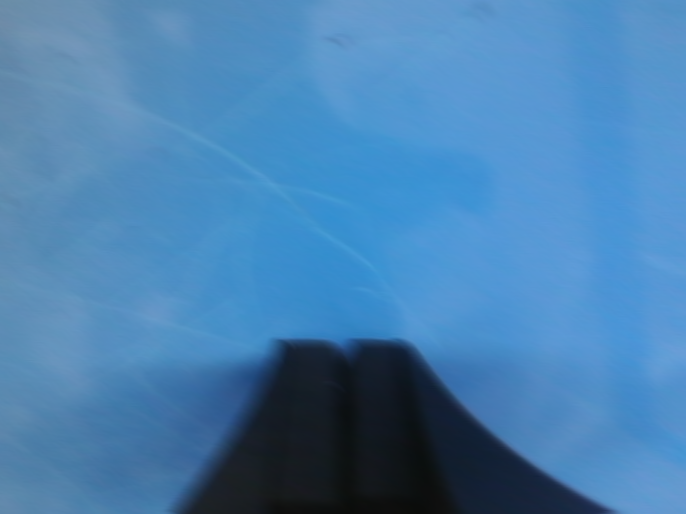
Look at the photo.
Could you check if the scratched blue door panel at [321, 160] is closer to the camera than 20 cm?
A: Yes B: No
A
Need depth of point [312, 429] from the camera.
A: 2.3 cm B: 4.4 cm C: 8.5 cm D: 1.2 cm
C
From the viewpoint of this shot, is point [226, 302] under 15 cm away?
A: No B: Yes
B
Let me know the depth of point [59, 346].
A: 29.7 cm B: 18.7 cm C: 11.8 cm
C
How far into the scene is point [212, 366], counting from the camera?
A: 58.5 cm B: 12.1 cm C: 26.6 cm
B
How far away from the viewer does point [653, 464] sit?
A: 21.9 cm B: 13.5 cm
B
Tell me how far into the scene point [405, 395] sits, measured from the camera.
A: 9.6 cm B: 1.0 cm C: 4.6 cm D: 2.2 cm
A
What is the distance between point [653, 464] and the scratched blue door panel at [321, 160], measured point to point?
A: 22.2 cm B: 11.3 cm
B
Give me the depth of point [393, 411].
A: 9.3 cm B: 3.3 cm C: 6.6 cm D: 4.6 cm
A
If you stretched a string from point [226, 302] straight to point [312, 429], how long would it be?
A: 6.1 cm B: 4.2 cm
B
